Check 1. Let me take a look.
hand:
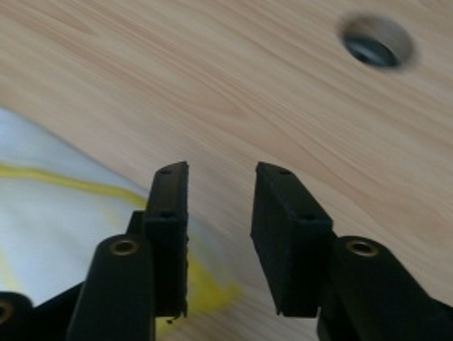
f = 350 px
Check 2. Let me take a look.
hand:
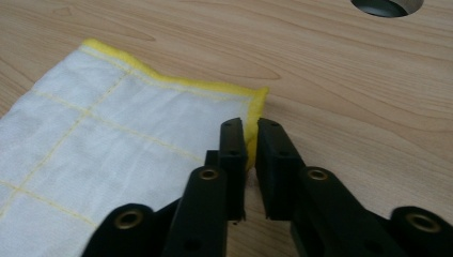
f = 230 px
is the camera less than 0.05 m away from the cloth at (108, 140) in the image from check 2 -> nope
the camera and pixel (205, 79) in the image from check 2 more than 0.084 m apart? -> yep
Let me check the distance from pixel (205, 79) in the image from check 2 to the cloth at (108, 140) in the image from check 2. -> around 0.068 m
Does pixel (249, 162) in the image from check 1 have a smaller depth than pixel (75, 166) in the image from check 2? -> nope
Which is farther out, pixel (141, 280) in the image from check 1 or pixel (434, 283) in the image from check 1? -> pixel (434, 283) in the image from check 1
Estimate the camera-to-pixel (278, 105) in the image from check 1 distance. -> around 0.192 m
